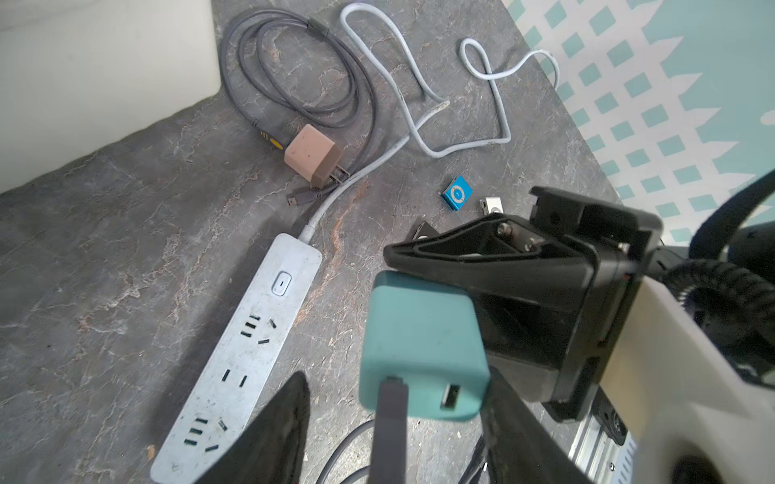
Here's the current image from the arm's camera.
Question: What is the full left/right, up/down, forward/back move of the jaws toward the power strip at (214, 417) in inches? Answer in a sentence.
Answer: The TCP reaches the power strip at (214, 417) after a tool-frame translation of 5.0 inches left, 4.3 inches down and 2.1 inches forward.

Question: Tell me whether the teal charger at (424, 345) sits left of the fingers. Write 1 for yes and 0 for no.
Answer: 0

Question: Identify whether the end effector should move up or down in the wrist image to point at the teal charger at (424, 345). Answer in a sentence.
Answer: For the fingers to point right at the teal charger at (424, 345), the wrist-cam view says move up.

